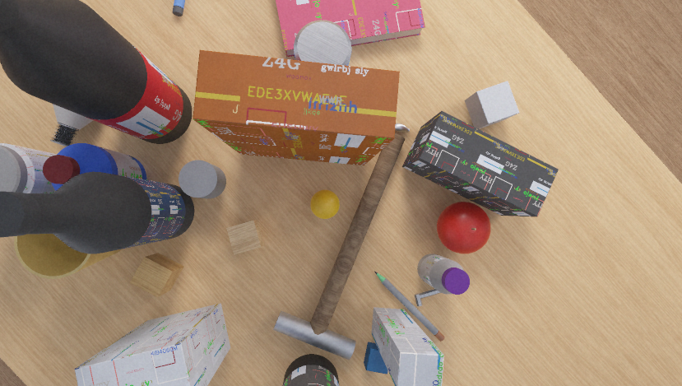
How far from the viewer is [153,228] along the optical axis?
437mm

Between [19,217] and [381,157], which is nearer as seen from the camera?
[19,217]

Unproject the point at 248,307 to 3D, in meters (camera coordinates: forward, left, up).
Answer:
(0.572, 0.128, -0.158)

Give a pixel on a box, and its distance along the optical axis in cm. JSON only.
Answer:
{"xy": [161, 355], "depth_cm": 39.7}

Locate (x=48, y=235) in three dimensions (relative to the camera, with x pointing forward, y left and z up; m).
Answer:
(0.493, 0.347, -0.051)

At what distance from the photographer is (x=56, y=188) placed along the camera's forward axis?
1.514ft

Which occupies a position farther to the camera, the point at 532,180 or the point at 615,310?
the point at 615,310

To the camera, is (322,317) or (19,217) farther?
(322,317)

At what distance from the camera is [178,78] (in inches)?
22.75

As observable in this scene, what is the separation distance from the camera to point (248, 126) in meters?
0.363

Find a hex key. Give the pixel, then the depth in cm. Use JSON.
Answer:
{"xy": [424, 295], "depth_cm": 58.1}

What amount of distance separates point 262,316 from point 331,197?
19.2cm

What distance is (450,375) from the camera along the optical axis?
0.586 meters

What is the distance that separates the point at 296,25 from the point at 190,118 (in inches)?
7.61

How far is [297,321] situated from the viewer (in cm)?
55.4

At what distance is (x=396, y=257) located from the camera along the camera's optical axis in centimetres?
58.7

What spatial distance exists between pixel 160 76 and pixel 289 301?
1.078 feet

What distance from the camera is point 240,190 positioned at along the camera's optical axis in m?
0.577

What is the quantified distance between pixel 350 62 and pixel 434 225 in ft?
0.861
